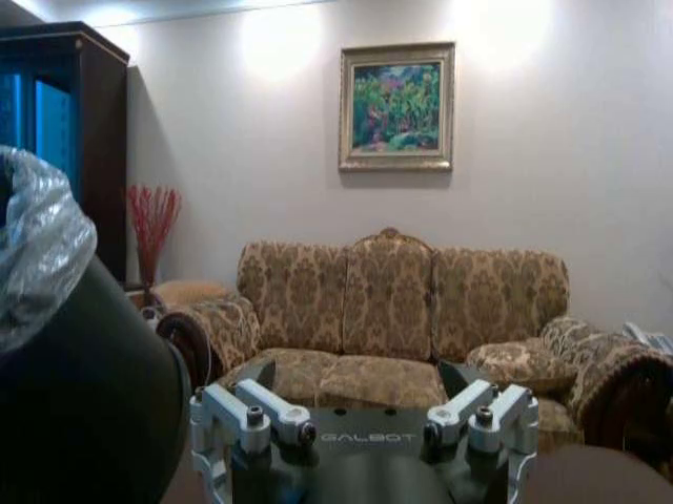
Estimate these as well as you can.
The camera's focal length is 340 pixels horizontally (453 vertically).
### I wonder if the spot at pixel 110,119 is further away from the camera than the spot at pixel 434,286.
yes

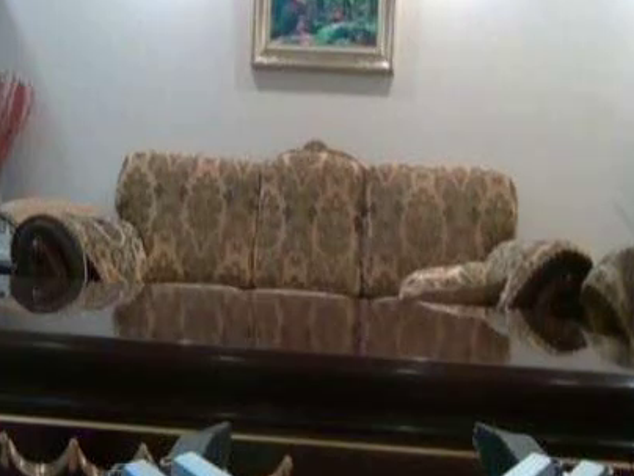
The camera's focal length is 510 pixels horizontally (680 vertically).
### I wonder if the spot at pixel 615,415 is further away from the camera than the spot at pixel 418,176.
no

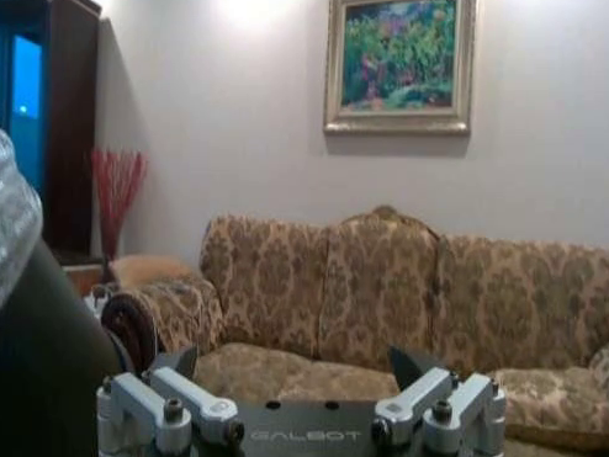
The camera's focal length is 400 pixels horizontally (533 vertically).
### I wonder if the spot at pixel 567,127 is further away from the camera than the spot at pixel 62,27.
no

